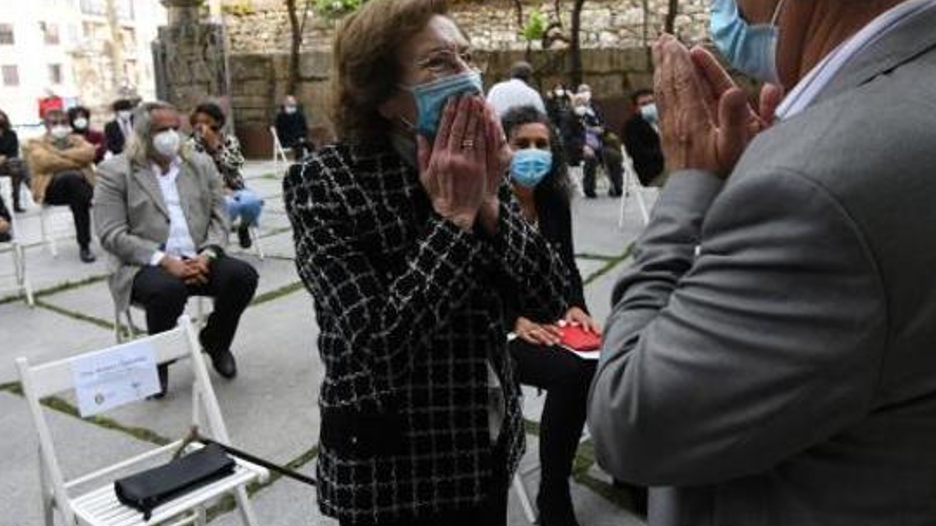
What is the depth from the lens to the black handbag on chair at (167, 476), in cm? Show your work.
Edges: (120, 503), (229, 454)
Physical size parallel to the image plane ~ 36.9 cm
Size in the image = sqrt((229 - 120)**2 + (503 - 454)**2) = 120 px
Focal length ~ 790 px
Distance from the camera = focal length * physical size / size in the image = 790 * 36.9 / 120 = 242.9 cm
